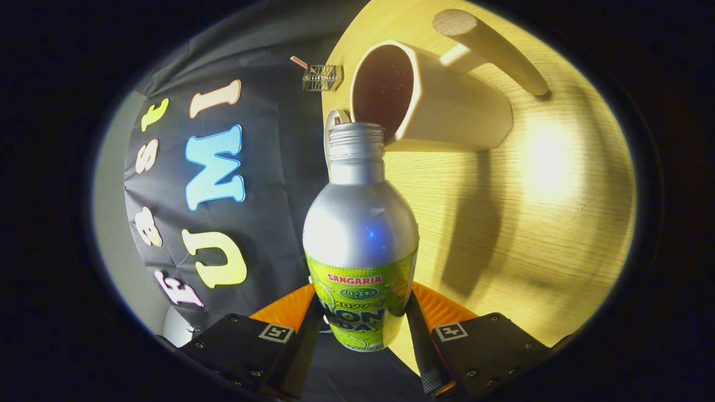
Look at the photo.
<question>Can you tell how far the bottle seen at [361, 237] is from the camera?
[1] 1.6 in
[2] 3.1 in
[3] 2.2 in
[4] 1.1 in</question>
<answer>[2]</answer>
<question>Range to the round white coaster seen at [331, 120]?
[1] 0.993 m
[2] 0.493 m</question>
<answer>[2]</answer>
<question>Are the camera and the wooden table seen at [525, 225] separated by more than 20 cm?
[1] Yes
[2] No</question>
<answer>[2]</answer>
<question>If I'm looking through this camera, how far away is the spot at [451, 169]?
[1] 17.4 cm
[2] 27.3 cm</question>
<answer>[1]</answer>
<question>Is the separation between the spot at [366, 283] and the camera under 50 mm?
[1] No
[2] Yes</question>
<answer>[1]</answer>
